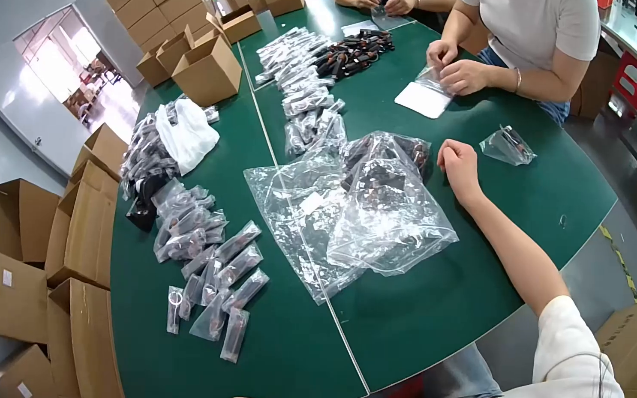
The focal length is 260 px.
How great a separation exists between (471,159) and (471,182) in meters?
0.039

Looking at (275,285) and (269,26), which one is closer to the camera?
(275,285)

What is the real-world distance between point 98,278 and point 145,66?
112.5cm

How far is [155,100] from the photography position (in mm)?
1041

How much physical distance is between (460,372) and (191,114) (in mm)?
864

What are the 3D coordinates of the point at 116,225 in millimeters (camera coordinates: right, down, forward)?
(-633, 96, 643)

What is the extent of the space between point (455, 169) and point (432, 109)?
0.203m

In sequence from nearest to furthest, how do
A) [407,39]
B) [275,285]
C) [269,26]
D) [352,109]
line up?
[275,285] → [352,109] → [407,39] → [269,26]

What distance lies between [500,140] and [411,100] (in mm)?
216

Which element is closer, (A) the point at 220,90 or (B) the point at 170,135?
(B) the point at 170,135

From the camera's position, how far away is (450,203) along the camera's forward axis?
1.302 ft

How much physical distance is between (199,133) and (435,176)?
569mm

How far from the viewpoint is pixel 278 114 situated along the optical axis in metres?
0.635

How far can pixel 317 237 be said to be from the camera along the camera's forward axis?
1.477 feet

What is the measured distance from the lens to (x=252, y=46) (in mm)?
939

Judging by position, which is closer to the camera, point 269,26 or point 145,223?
point 145,223

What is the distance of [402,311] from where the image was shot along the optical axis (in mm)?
353

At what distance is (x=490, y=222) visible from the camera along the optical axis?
324 millimetres

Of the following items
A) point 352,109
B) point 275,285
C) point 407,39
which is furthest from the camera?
point 407,39

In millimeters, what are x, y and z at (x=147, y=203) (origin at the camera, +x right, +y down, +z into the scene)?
(-445, 18, 579)

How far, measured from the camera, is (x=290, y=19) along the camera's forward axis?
0.995 m

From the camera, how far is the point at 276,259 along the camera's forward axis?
44.5cm

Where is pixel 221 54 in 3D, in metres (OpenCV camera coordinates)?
(-0.303, -0.438, 0.682)
